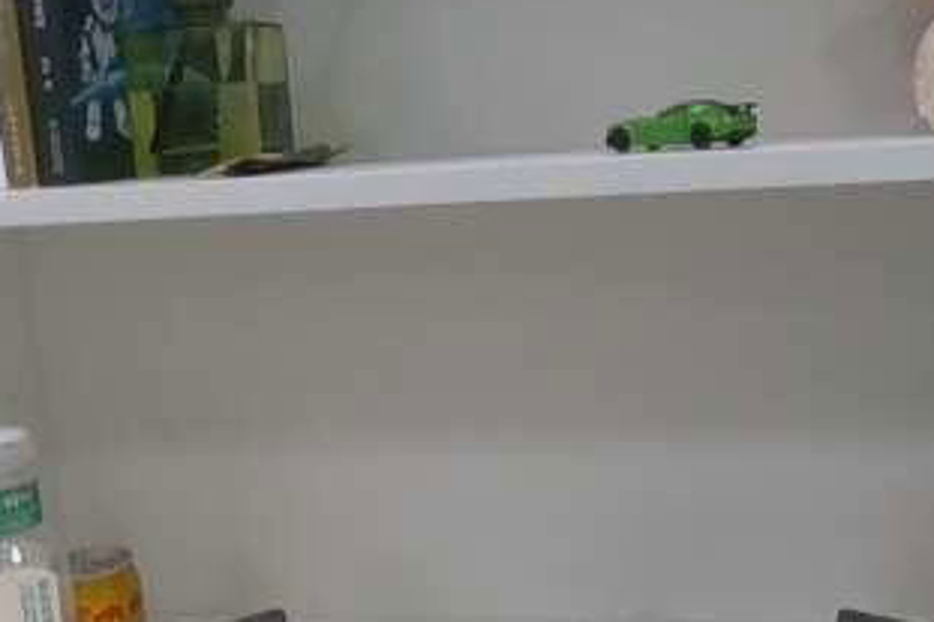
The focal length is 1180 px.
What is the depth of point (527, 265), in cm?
82.5
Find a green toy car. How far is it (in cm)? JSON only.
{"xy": [683, 121], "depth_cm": 60.2}
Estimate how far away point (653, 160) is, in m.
0.560
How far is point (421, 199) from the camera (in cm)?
58.6
